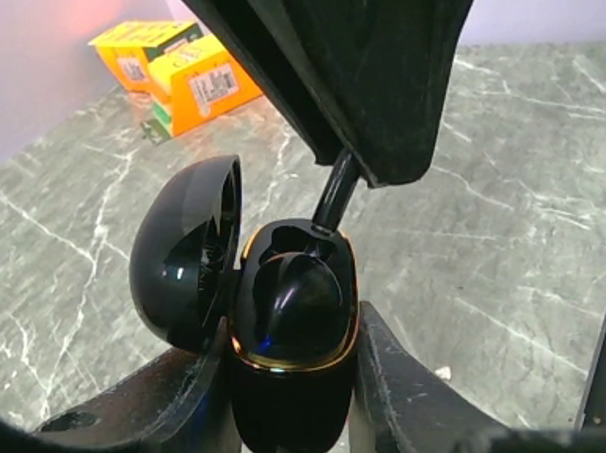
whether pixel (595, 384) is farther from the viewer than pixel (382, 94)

Yep.

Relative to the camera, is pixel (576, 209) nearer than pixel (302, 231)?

Nope.

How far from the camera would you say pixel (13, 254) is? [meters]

0.584

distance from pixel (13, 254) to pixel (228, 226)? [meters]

0.532

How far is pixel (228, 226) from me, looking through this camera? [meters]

0.120

